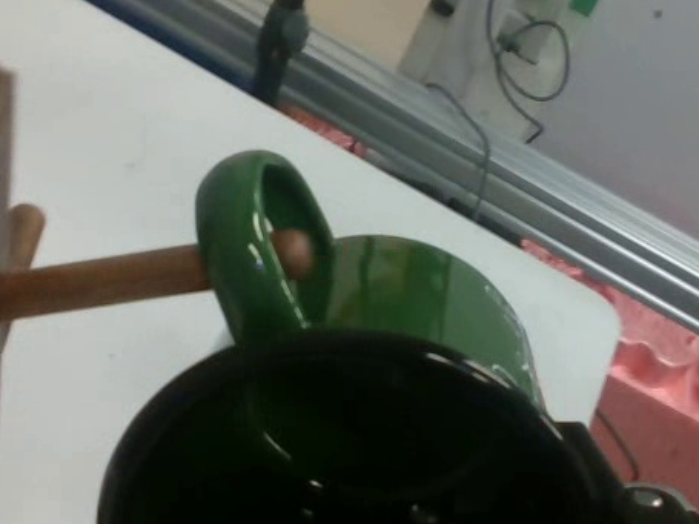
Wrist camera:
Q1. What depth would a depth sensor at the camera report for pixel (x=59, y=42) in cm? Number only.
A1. 71.0

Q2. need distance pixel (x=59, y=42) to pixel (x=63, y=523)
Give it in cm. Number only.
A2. 40.0

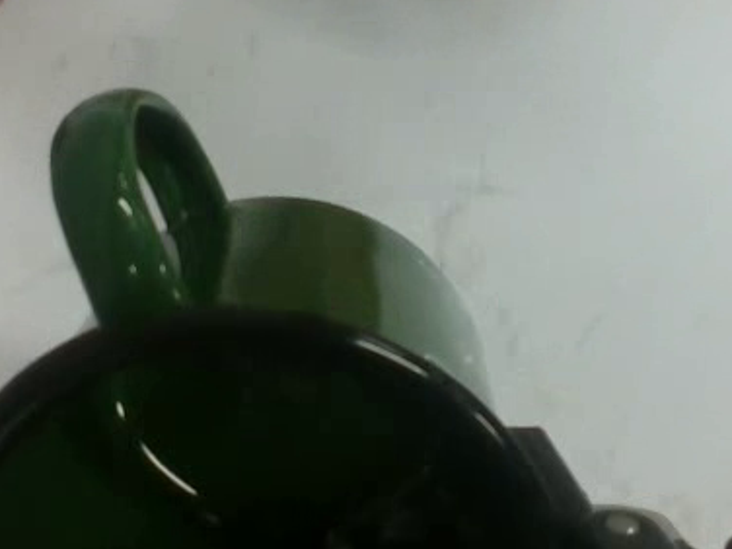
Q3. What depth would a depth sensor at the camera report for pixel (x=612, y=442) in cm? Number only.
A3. 34.4

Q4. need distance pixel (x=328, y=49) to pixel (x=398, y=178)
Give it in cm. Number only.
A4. 4.3

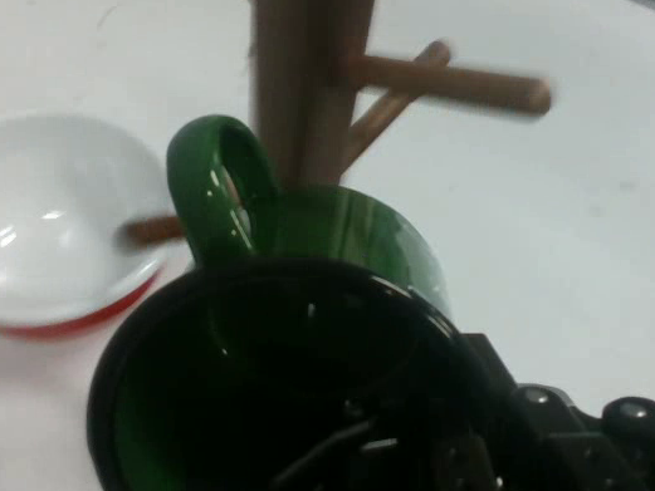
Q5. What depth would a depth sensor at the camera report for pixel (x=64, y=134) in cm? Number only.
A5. 46.0

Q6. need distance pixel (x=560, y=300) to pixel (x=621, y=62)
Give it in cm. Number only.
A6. 27.0

